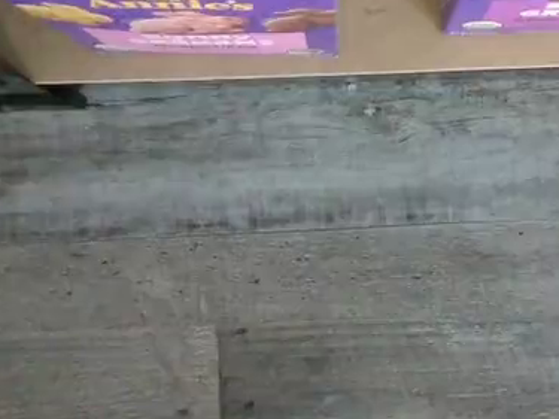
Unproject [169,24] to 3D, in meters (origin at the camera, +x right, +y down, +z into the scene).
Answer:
(-0.049, -0.082, 0.403)

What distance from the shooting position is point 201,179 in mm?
579

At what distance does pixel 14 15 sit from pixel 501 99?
0.296 m

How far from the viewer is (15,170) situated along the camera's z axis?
1.939 feet

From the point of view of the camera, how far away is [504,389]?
55.5 cm

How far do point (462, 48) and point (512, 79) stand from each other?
0.079 metres

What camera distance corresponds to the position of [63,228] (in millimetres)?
587

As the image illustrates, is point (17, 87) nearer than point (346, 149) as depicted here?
Yes

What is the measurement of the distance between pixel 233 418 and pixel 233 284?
0.083m

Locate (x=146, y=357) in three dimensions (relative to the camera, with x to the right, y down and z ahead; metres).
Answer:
(-0.084, 0.093, 0.578)

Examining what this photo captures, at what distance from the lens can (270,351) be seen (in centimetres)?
57.0

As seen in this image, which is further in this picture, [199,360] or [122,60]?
[199,360]

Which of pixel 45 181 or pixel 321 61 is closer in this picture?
pixel 321 61

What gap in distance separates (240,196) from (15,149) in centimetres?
14.9

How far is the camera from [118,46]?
1.563 ft

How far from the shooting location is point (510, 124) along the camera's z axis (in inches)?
22.07

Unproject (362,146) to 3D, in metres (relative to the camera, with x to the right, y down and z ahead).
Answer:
(0.053, -0.040, 0.569)

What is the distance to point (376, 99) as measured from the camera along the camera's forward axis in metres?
0.570

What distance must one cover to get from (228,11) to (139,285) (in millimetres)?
254

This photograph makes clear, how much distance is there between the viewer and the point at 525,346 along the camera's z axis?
1.820 ft

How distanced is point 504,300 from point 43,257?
293mm
